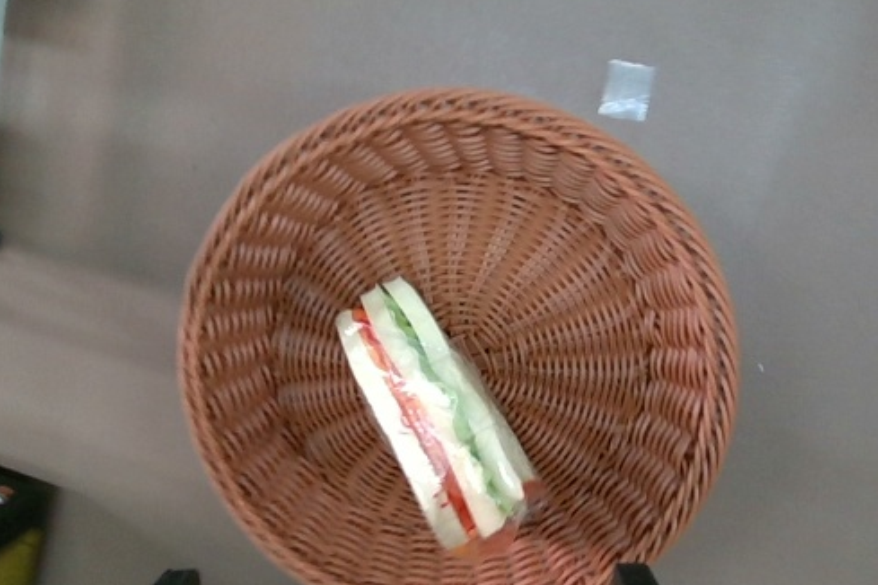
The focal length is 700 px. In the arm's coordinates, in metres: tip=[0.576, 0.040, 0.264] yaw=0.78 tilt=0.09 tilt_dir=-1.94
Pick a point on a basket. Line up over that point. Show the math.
Basket: pixel (663, 239)
Spot straight below the gripper: (461, 342)
Gap right in the image ≈ 0.101 m
Gap up in the image ≈ 0.054 m
Image right, in the arm's axes = (cos(yaw), sin(yaw)) = (cos(0.78), sin(0.78)) = (0.711, 0.703)
Image up, in the arm's axes = (-sin(yaw), cos(yaw)) = (-0.703, 0.711)
Move = gap right × image right + gap up × image up = 0.101 × (0.711, 0.703) + 0.054 × (-0.703, 0.711) = (0.034, 0.109) m
Target = tip + move = (0.576, 0.040) + (0.034, 0.109) = (0.610, 0.149) m
Distance to move = √(0.034² + 0.109²) = 0.114 m
Lined up already (within 0.02 m)? 0.114 ≥ 0.02, so no
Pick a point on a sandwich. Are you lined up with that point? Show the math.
Sandwich: pixel (435, 417)
Spot straight below the gripper: (461, 342)
Gap right in the image ≈ -0.010 m
Gap up in the image ≈ -0.027 m
Image right, in the arm's axes = (cos(yaw), sin(yaw)) = (cos(0.78), sin(0.78)) = (0.711, 0.703)
Image up, in the arm's axes = (-sin(yaw), cos(yaw)) = (-0.703, 0.711)
Move = gap right × image right + gap up × image up = -0.010 × (0.711, 0.703) + (-0.027) × (-0.703, 0.711) = (0.012, -0.026) m
Target = tip + move = (0.576, 0.040) + (0.012, -0.026) = (0.588, 0.014) m
Distance to move = √(0.012² + (-0.026)²) = 0.029 m
Lined up (within 0.02 m)? 0.029 ≥ 0.02, so no
